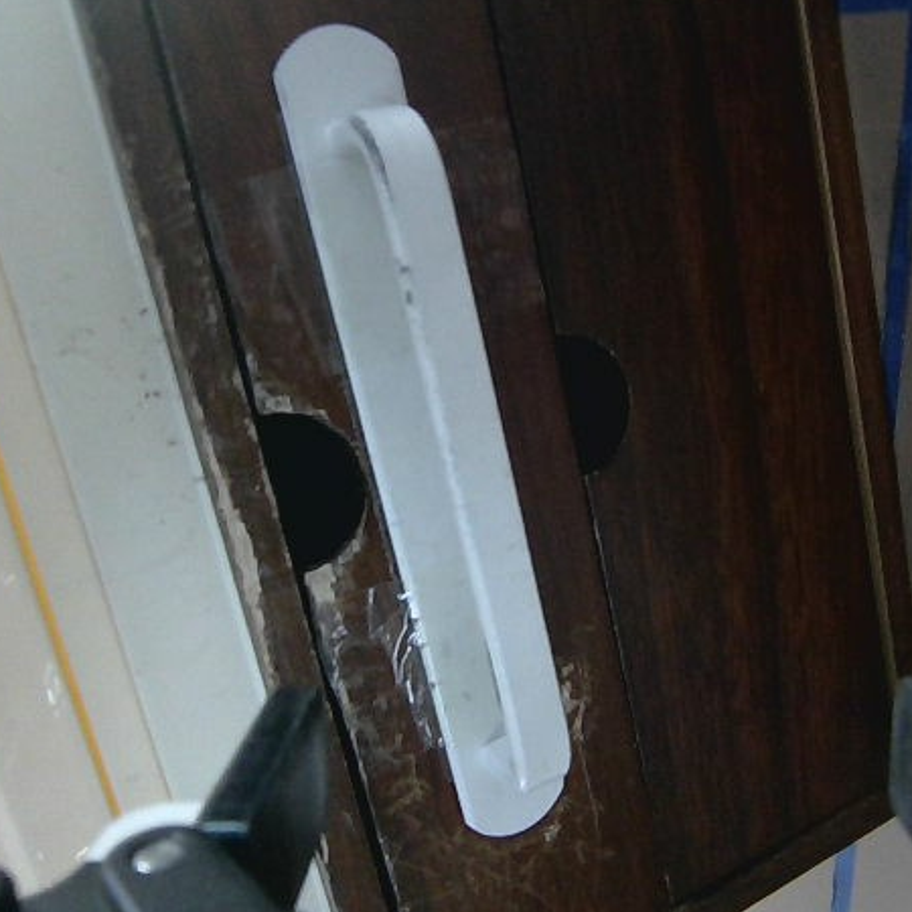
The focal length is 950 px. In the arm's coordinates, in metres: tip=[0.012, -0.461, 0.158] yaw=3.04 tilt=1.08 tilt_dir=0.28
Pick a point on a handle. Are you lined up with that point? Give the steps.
Handle: at (367, 159)
Spot straight below the gripper: right of the image
Error right in the image ≈ -0.091 m
Error up in the image ≈ 0.068 m
Image right, in the arm's axes = (cos(yaw), sin(yaw)) = (cos(3.04), sin(3.04)) = (-0.995, 0.101)
Image up, in the arm's axes = (-sin(yaw), cos(yaw)) = (-0.101, -0.995)
Move = error right · image right + error up · image up = -0.091 · (-0.995, 0.101) + 0.068 · (-0.101, -0.995) = (0.084, -0.077) m
Target = tip + move = (0.012, -0.461) + (0.084, -0.077) = (0.096, -0.538) m
Distance to move = √(0.084² + (-0.077)²) = 0.114 m
Lined up (within 0.02 m)? 0.114 ≥ 0.02, so no
